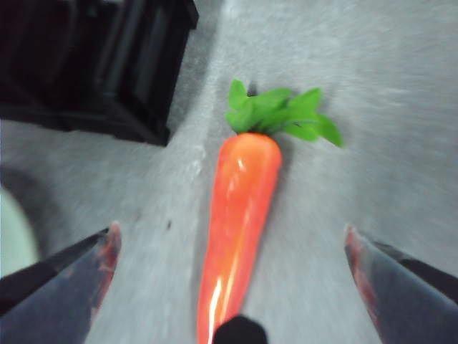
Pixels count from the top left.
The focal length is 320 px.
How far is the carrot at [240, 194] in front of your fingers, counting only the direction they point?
6.2 centimeters.
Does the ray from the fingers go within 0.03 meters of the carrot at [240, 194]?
Yes.
